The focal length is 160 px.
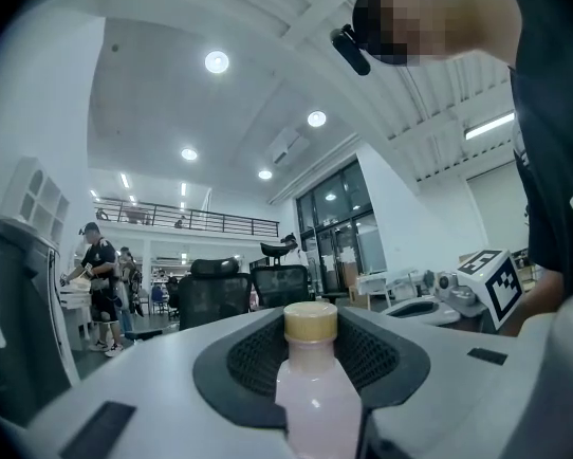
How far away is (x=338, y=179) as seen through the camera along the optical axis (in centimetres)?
572.6

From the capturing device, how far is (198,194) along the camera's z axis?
7.242 meters

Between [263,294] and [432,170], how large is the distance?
162.52 inches

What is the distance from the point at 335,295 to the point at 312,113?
4.902 metres

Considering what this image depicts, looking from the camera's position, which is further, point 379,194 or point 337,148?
point 337,148

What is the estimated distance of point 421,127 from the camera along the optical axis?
1.546m

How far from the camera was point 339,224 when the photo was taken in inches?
214.80

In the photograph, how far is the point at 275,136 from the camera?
5.175 metres

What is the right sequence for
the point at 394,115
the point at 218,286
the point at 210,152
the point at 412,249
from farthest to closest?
the point at 210,152
the point at 412,249
the point at 394,115
the point at 218,286

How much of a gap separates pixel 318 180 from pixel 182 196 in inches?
252.31

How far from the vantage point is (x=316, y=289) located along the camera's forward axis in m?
5.991

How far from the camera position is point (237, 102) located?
12.575 feet

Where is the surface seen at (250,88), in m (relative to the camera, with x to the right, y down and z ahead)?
(-1.080, -3.762, 3.465)

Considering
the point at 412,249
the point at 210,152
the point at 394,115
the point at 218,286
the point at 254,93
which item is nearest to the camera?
the point at 218,286

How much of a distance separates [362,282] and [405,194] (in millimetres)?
2604

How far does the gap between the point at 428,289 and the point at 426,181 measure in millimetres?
2548

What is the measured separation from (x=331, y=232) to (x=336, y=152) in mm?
2886

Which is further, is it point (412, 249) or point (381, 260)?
point (381, 260)

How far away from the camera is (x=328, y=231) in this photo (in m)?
5.872

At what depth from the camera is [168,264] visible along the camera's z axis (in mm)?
5415

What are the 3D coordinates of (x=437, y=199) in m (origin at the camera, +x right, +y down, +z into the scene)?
(3.457, -0.730, 2.717)

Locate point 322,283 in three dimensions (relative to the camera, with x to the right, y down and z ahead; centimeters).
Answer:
(135.7, 208.1, 574.5)

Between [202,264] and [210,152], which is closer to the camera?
[202,264]
